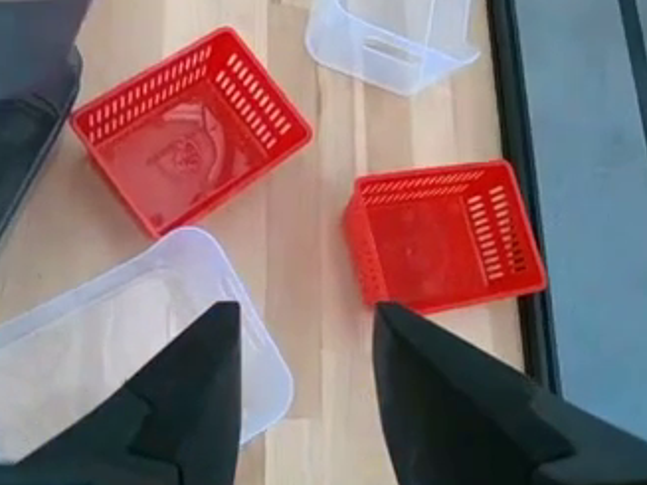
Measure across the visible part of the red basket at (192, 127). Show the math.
Physical size ≈ 15.3 cm
Opposite edges: (111, 183), (268, 74)
Size in the image = √((268 − 111)² + (183 − 74)²) = 191 px
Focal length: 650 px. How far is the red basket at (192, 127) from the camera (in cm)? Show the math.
Depth = focal length × physical size / size in the image = 650 × 15.3 / 191 = 52.1 cm
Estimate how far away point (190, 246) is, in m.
0.511
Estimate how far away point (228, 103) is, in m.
0.558
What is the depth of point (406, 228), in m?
0.574
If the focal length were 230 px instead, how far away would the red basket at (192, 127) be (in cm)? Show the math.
Depth = focal length × physical size / size in the image = 230 × 15.3 / 191 = 18.4 cm
